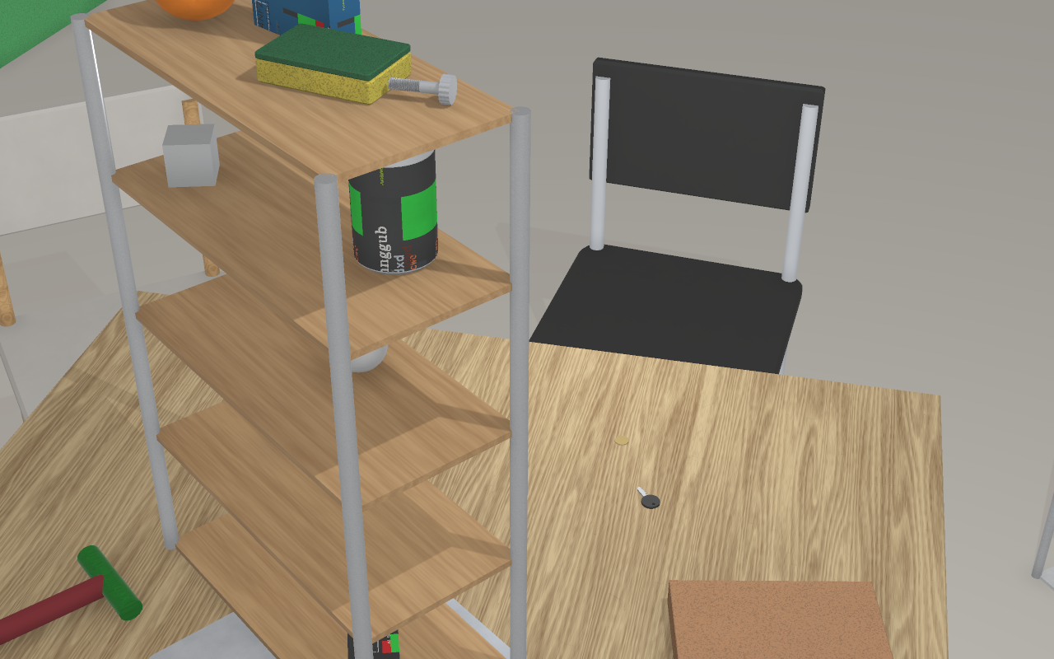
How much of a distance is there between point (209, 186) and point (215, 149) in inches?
1.52

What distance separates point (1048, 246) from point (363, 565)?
2955 mm

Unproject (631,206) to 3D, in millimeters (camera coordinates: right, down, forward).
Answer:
(285, -337, 3913)

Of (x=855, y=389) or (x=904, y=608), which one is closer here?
(x=904, y=608)

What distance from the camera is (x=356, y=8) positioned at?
122.3 cm

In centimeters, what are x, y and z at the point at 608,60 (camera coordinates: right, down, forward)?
(15.0, -49.1, 260.7)

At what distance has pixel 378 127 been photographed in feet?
3.637

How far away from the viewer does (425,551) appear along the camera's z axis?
55.18 inches

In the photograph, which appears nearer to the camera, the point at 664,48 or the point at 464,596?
the point at 464,596

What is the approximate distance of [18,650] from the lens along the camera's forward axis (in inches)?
59.54

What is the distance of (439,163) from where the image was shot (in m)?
4.120

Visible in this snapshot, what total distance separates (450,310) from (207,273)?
1.626m

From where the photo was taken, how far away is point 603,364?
1958 mm

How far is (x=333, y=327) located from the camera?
1.099 meters

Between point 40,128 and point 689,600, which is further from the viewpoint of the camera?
point 40,128

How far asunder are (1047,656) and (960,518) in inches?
14.77

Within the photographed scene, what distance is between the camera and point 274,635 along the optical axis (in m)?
1.522

